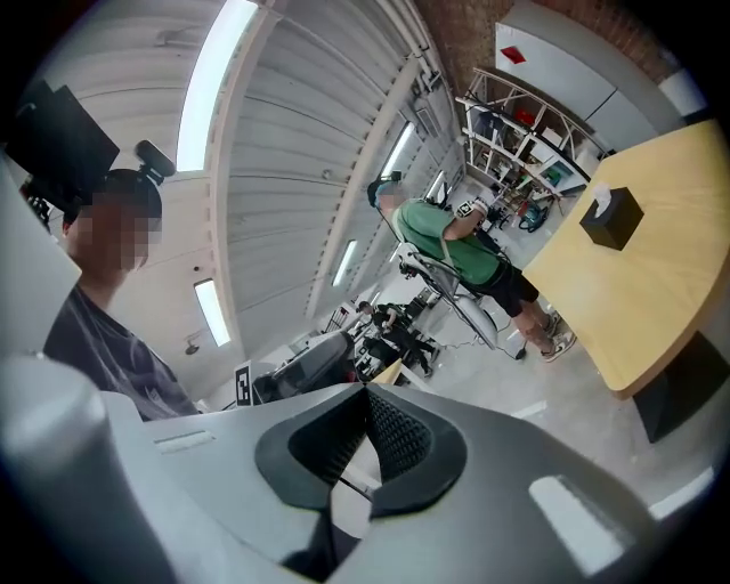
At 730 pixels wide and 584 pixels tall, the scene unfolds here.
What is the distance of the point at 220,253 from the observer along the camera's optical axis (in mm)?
1436

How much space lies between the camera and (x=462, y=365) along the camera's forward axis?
6.470 ft

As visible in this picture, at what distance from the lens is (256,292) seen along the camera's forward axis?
8.399 feet

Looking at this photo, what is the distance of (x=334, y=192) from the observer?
244.2cm

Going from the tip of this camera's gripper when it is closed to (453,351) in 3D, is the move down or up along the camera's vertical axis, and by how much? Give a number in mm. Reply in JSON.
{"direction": "down", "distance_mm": 817}

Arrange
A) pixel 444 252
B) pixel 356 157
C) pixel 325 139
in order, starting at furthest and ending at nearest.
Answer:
1. pixel 356 157
2. pixel 325 139
3. pixel 444 252

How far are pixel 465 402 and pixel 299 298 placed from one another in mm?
3600

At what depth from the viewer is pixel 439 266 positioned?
2.821ft

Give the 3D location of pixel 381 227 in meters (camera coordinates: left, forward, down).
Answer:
(-0.459, 4.558, -1.942)

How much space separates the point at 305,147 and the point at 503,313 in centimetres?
315.8

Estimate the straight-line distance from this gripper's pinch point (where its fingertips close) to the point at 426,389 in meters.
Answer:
1.690

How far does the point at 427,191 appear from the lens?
17.053ft

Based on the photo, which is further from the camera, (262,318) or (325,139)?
(262,318)

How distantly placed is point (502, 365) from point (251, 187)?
10.018 ft

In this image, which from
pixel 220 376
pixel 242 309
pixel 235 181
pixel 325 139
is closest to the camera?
pixel 235 181

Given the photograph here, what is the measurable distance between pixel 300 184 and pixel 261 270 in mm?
1365

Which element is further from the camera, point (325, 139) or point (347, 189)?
point (347, 189)

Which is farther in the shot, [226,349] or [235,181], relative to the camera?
[226,349]

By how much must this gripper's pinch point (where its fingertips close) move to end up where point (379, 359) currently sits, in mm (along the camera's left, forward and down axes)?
(-350, 3883, 1435)

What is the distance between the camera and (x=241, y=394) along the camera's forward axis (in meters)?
0.189

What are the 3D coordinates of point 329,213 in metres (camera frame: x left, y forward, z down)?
(0.604, 2.710, -1.416)

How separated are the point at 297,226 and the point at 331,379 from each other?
2.634m

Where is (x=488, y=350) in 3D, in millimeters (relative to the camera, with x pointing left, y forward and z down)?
(-1406, 1671, 602)

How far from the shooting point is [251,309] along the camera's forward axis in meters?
2.703

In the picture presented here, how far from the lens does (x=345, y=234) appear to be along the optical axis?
10.995 feet

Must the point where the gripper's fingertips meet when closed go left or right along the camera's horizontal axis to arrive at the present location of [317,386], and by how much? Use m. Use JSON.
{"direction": "left", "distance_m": 0.050}

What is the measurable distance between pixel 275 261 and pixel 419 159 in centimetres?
407.8
